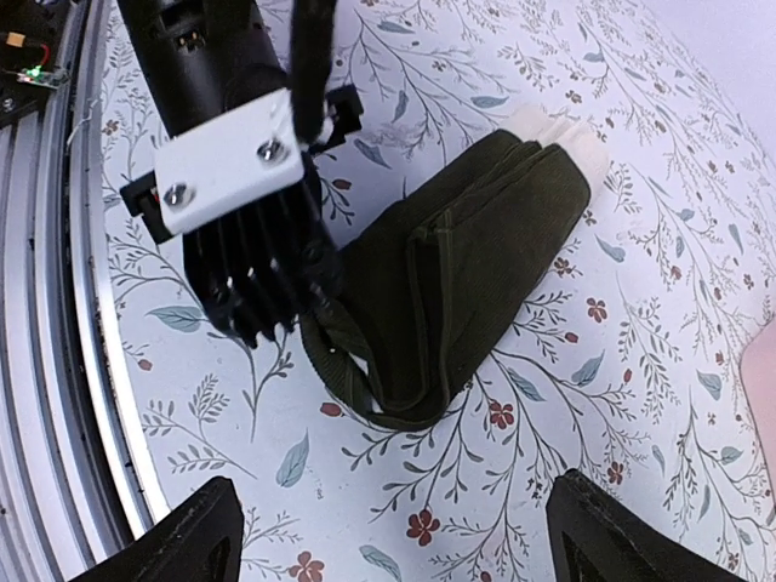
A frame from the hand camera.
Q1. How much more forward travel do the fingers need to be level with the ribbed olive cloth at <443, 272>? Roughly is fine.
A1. Approximately 14 centimeters

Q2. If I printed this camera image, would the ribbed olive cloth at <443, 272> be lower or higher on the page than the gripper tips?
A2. Higher

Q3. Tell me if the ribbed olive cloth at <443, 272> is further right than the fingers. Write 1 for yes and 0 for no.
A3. 1

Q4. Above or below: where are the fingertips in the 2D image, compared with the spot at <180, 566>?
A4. Above

